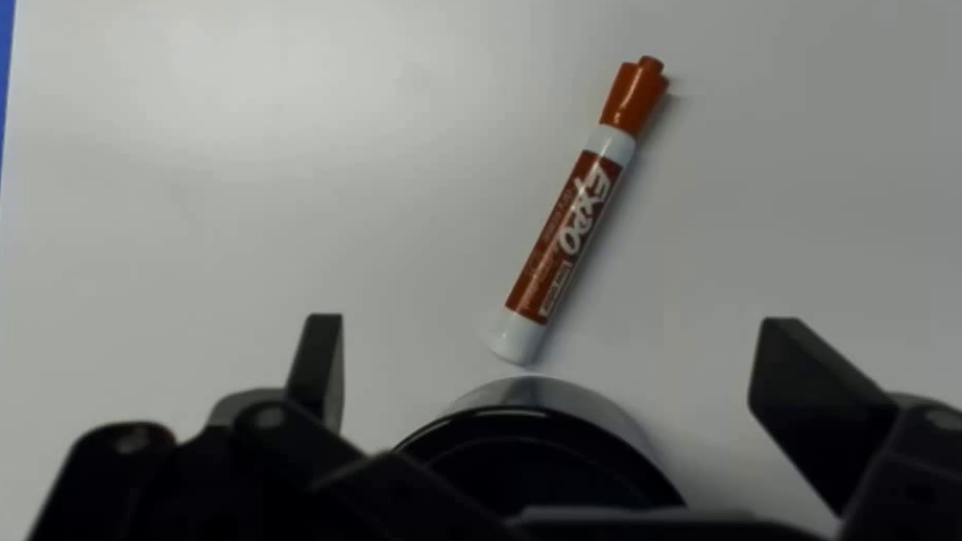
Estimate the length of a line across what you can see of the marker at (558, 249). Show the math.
True span ≈ 12.4 cm
Edge pixels: (505, 358), (653, 58)
Span in the image = √((653 − 505)² + (358 − 58)²) = 335 px
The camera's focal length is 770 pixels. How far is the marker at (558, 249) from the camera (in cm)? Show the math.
Depth = focal length × true span ÷ span in the image = 770 × 12.4 ÷ 335 = 28.5 cm
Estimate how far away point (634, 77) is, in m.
0.28
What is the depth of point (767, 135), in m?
0.28
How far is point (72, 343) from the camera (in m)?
0.34
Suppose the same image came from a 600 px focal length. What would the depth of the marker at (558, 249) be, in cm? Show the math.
Depth = focal length × true span ÷ span in the image = 600 × 12.4 ÷ 335 = 22.2 cm
